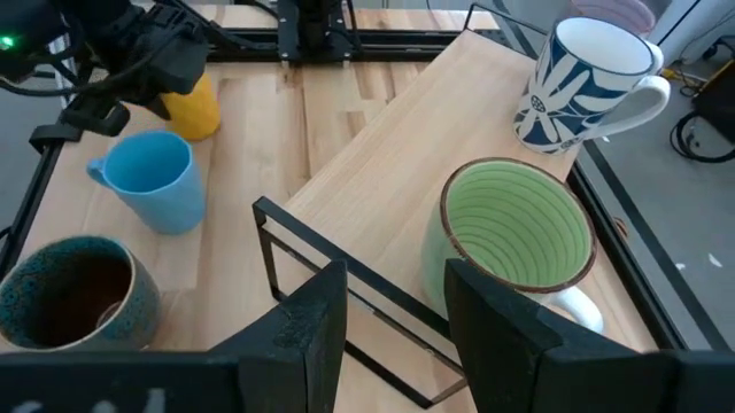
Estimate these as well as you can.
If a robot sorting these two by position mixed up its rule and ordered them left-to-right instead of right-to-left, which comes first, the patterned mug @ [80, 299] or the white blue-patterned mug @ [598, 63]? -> the patterned mug
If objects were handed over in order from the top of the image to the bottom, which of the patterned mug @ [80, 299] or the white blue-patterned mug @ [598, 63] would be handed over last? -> the patterned mug
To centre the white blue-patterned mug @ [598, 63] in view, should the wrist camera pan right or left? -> right
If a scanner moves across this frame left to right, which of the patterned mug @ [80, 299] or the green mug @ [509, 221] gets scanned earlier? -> the patterned mug
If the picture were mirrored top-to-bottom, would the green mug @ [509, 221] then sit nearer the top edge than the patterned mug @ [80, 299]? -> no
